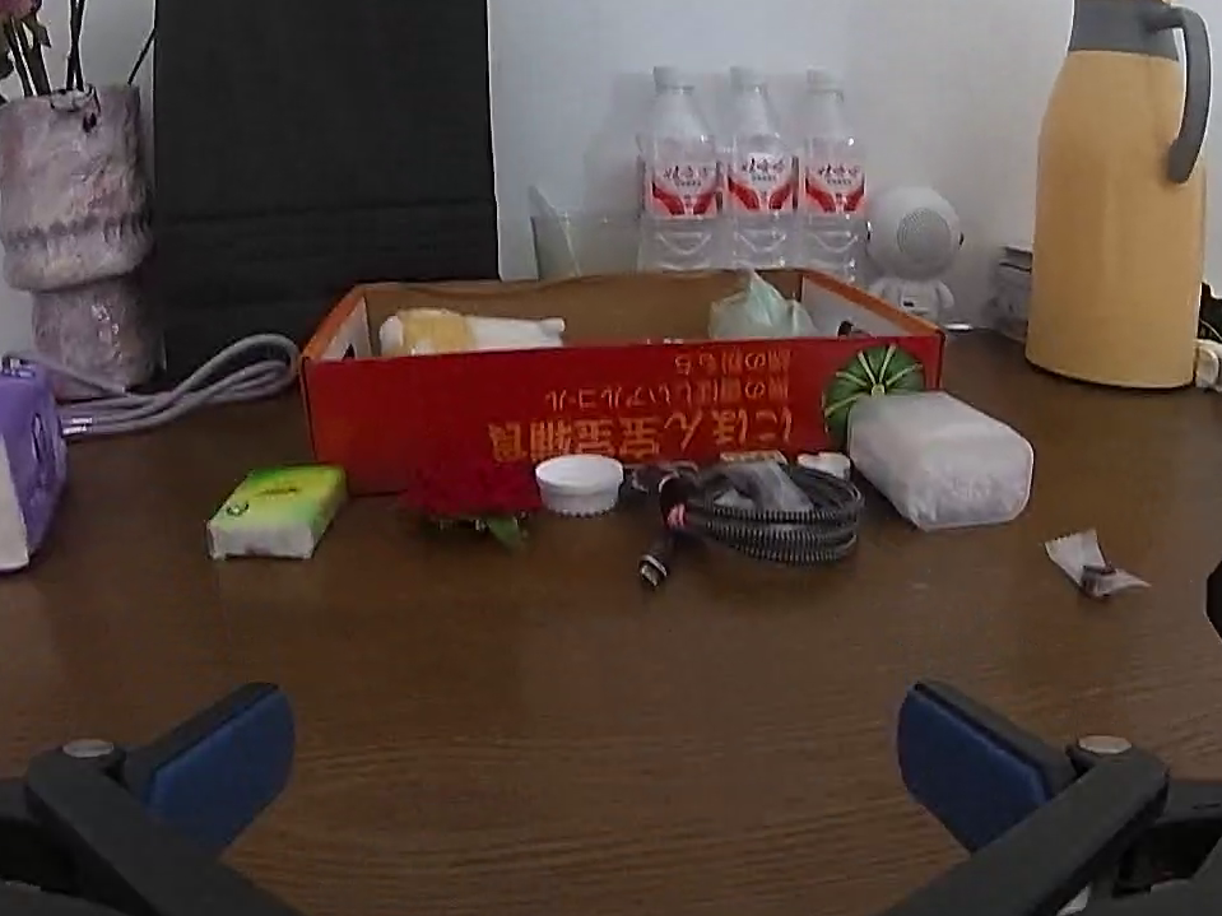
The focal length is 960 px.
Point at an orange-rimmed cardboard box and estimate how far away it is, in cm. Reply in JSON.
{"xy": [640, 387], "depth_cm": 45.8}
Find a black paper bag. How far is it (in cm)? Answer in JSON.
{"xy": [321, 100], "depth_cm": 61.3}
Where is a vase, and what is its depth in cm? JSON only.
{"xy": [66, 152], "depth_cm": 59.0}
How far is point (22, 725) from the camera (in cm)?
27.1
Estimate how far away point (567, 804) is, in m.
0.248
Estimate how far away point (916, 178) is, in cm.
78.0
